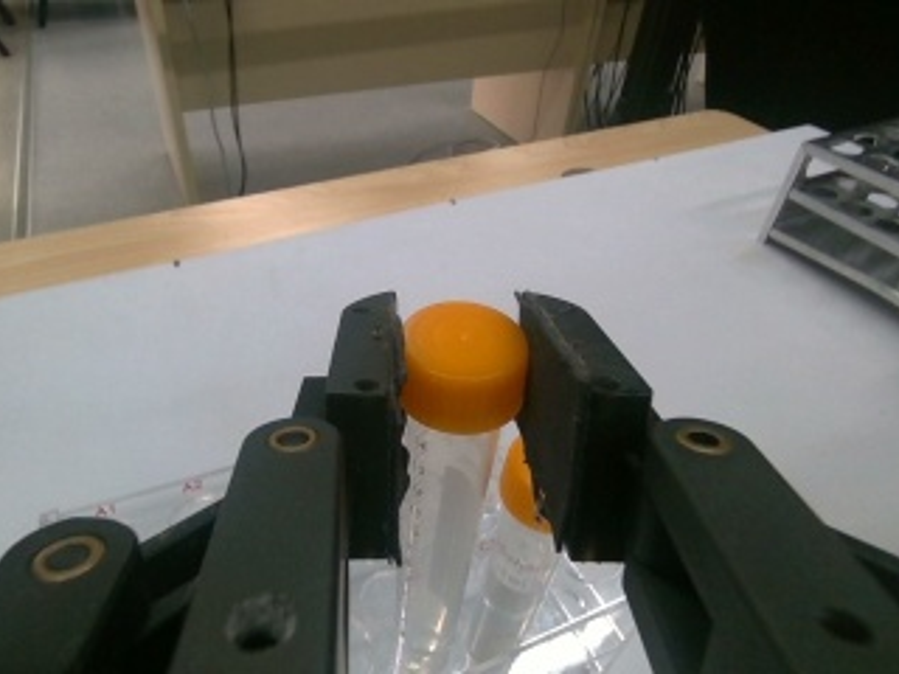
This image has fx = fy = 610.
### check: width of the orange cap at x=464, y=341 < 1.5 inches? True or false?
true

